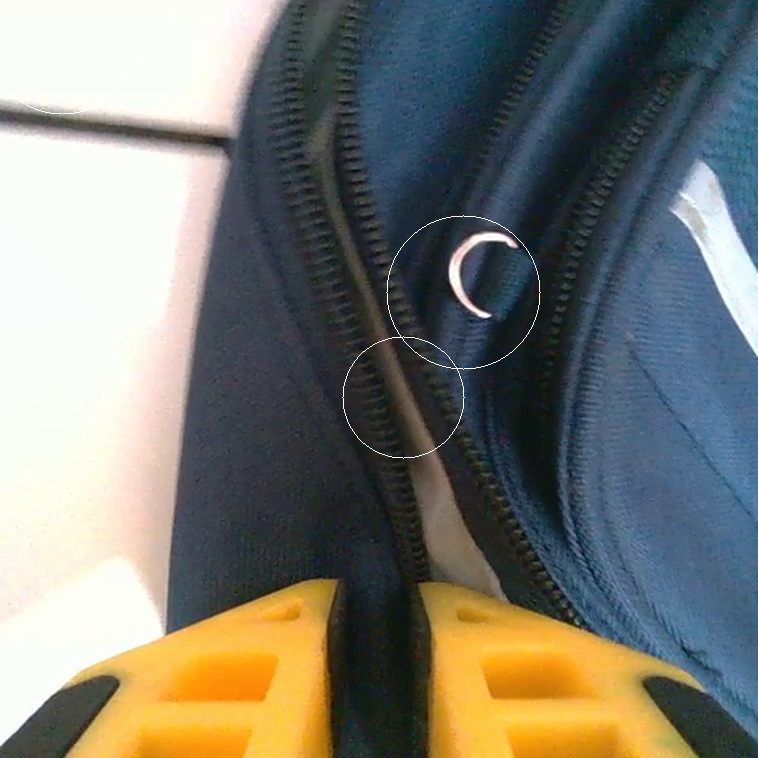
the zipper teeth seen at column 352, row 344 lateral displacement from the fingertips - Left by 0.4cm.
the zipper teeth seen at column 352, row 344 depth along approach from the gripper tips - 1.7cm.
